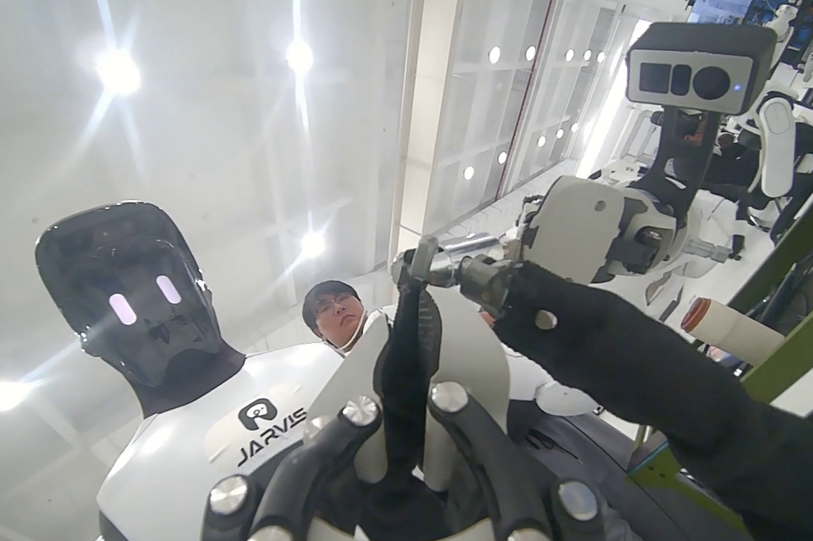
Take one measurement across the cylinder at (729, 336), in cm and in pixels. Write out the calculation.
True span ≈ 7.0 cm
Endpoints: (723, 349), (740, 314)
Span in pixels = √((740 − 723)² + (349 − 314)²) = 39 px
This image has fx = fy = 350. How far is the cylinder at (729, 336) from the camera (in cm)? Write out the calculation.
Depth = focal length × true span ÷ span in pixels = 350 × 7.0 ÷ 39 = 62.8 cm
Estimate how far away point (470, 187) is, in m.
6.688
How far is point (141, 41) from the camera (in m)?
2.719
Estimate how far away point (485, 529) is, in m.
0.061
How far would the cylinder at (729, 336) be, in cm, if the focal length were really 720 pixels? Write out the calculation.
Depth = focal length × true span ÷ span in pixels = 720 × 7.0 ÷ 39 = 129.2 cm
